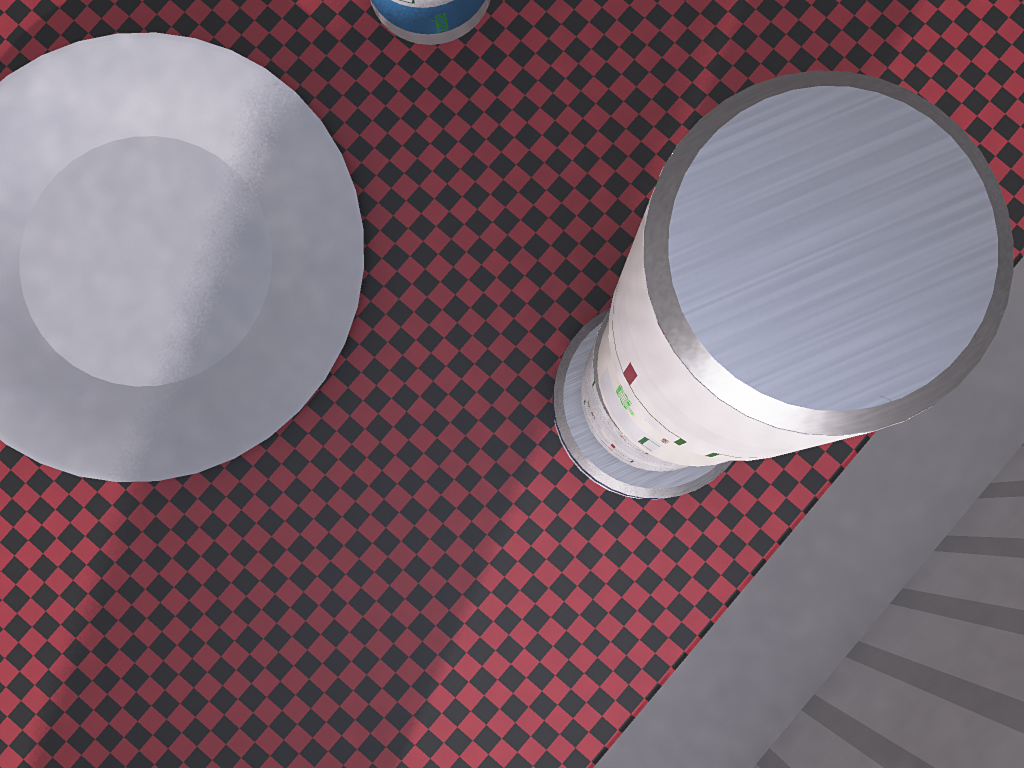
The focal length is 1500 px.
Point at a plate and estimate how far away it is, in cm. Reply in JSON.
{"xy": [165, 256], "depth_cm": 66.7}
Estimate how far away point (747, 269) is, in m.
0.263
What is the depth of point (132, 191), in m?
0.670
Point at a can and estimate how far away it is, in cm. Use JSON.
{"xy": [810, 269], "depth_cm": 26.3}
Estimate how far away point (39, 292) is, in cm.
66.6
